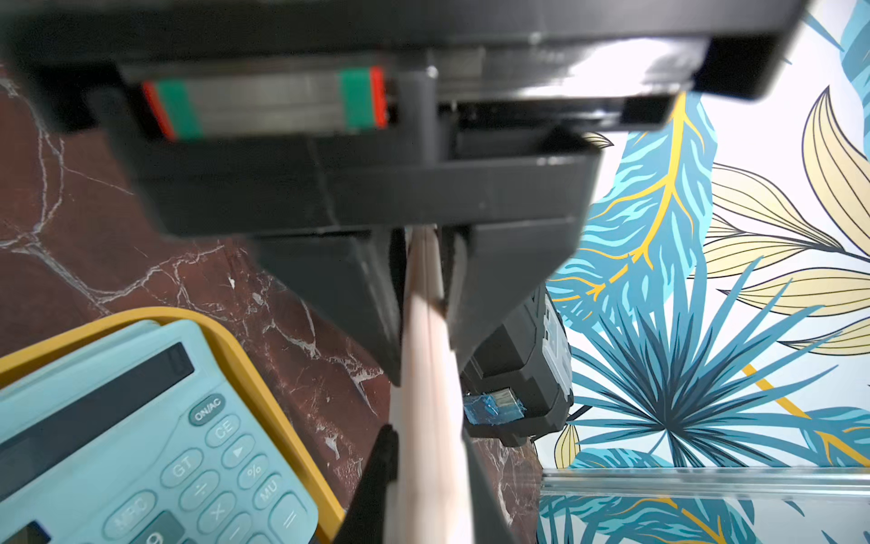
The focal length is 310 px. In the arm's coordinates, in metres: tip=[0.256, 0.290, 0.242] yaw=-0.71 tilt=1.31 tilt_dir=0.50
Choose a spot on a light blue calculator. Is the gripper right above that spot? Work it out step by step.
Light blue calculator: pixel (140, 446)
Where the gripper would land: (220, 472)
Gap right in the picture ≈ -0.038 m
Gap up in the picture ≈ 0.007 m
Picture right, in the arm's axes = (cos(yaw), sin(yaw)) = (cos(-0.71), sin(-0.71)) = (0.758, -0.652)
Picture up, in the arm's axes = (-sin(yaw), cos(yaw)) = (0.652, 0.758)
Move = gap right × picture right + gap up × picture up = -0.038 × (0.758, -0.652) + 0.007 × (0.652, 0.758) = (-0.024, 0.030) m
New position = tip + move = (0.256, 0.290) + (-0.024, 0.030) = (0.232, 0.320) m
Length of the move = √((-0.024)² + 0.030²) = 0.038 m
Lined up (within 0.02 m)? 0.038 ≥ 0.02, so no
